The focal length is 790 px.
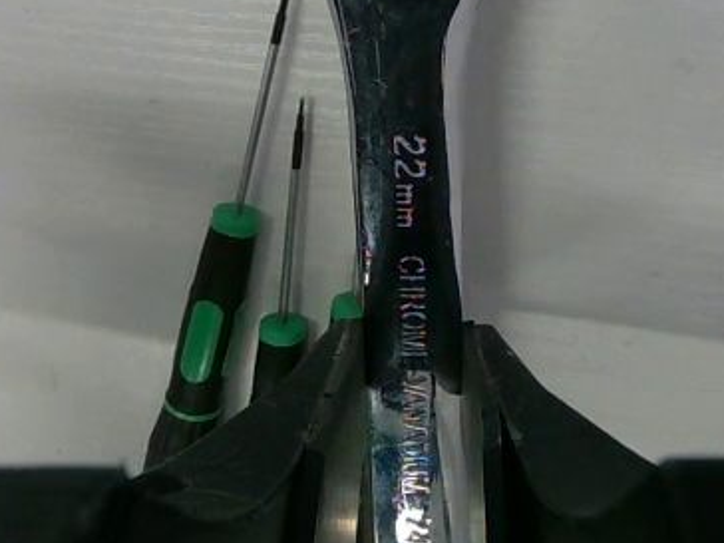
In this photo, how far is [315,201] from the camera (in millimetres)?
161

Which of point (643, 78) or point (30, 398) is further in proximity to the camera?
point (30, 398)

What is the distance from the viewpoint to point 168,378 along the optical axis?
19.5 centimetres

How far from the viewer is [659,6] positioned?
0.407 feet

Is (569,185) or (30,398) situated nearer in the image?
(569,185)

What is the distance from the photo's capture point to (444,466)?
0.501ft

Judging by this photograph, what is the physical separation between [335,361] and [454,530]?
58 millimetres

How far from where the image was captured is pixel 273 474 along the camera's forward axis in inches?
3.10

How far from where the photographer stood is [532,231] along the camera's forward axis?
148 mm

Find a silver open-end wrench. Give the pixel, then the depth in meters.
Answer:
(404,54), 0.122 meters

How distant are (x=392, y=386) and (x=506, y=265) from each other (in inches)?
1.28

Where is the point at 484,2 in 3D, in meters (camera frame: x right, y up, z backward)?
(0.021, 0.047, -0.133)

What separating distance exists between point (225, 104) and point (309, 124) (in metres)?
0.02

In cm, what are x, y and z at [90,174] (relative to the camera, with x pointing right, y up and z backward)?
(-6.0, 2.2, -17.6)

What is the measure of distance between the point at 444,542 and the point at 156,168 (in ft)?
0.32

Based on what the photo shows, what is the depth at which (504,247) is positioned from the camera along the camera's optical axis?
15.2 centimetres

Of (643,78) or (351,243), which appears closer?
(643,78)

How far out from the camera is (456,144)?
0.13 metres
